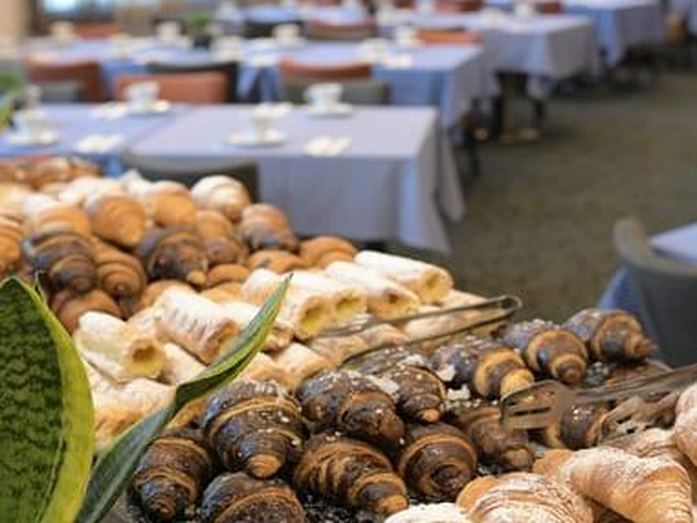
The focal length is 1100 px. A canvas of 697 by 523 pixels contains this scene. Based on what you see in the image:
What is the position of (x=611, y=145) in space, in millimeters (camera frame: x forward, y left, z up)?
(6135, -1486, 653)

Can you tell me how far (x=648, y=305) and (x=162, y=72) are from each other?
3.21m

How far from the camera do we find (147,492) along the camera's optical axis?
100 centimetres

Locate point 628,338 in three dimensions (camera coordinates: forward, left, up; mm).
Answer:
(1225, -316, -87)

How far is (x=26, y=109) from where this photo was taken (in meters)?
3.84

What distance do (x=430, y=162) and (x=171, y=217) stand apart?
1.74 meters

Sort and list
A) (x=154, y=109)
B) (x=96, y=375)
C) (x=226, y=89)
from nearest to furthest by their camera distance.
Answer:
(x=96, y=375)
(x=154, y=109)
(x=226, y=89)

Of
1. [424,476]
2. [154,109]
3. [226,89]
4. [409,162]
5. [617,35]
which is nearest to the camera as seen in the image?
[424,476]

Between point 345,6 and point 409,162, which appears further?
point 345,6

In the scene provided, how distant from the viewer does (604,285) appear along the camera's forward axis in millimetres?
3817

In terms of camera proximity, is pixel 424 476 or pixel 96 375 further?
pixel 96 375

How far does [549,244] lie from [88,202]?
2897mm

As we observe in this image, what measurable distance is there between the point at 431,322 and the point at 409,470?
359 mm

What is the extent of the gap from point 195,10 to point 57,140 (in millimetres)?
4998

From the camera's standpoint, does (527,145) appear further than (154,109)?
Yes

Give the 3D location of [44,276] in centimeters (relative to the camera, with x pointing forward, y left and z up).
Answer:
(150, 41, -2)

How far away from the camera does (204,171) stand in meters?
2.57

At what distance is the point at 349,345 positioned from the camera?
130 centimetres

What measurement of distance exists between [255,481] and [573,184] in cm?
454

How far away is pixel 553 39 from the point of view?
5.97 m

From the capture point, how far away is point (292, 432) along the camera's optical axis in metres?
1.03

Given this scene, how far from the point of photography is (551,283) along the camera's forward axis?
3852mm

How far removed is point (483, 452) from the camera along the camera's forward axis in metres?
1.05
